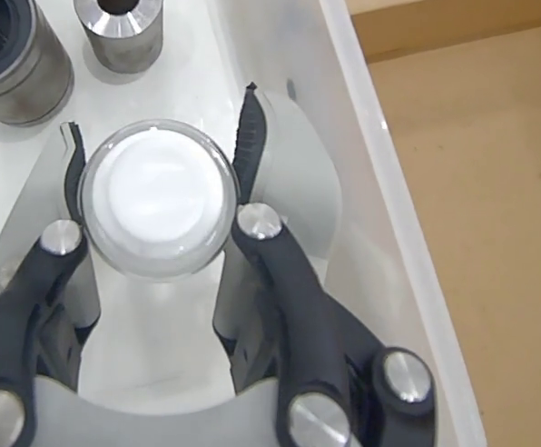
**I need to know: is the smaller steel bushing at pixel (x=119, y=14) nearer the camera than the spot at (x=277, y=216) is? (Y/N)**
N

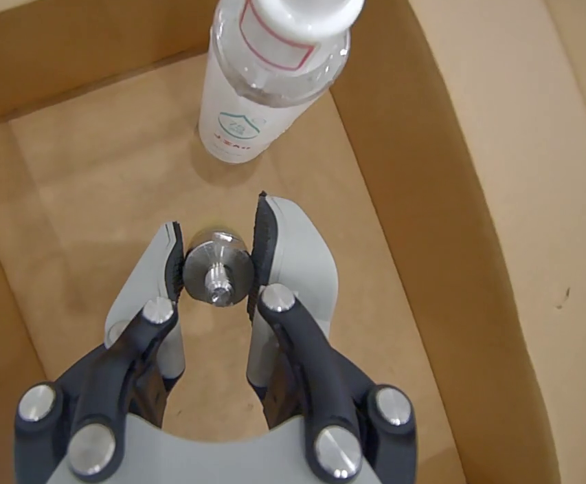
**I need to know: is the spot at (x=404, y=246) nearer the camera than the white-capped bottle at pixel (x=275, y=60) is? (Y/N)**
N

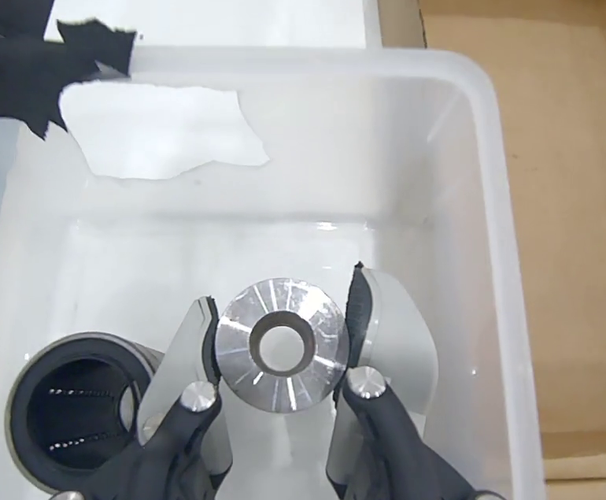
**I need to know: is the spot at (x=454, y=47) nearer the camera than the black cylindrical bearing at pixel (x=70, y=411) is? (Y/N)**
N

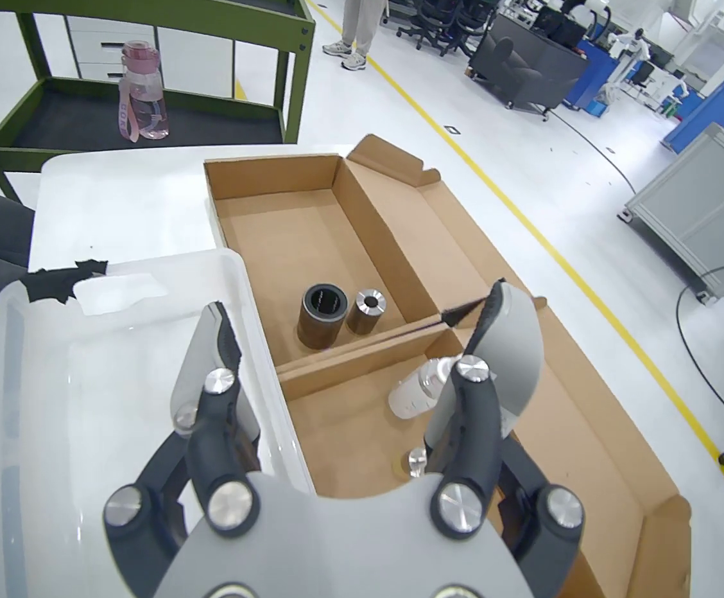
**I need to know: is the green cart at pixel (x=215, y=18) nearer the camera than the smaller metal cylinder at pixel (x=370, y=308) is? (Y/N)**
N

